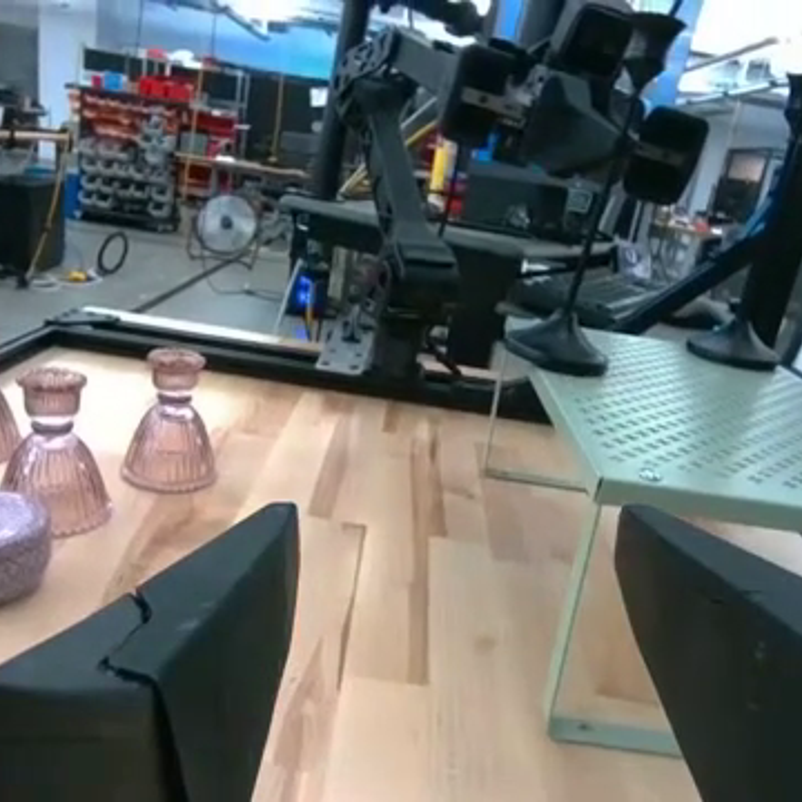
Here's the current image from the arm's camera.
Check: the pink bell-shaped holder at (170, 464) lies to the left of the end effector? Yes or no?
Yes
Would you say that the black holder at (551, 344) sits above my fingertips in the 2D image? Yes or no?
Yes.
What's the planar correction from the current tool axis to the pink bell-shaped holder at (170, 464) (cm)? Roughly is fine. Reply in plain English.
The sideways and vertical offset from the gripper's axis to the pink bell-shaped holder at (170, 464) is 17 centimeters left and 15 centimeters down.
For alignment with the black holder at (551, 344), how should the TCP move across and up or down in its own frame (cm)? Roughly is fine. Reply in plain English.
To line the gripper up with the black holder at (551, 344) in its own frame, it should move 9 centimeters right and 7 centimeters down.
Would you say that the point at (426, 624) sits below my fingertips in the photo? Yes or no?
Yes.
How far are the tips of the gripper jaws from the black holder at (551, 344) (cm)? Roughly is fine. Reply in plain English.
Right now, the black holder at (551, 344) is 38 centimeters from the gripper tips.
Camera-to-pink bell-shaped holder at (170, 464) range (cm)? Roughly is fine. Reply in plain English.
The pink bell-shaped holder at (170, 464) is at a depth of 50 centimeters.
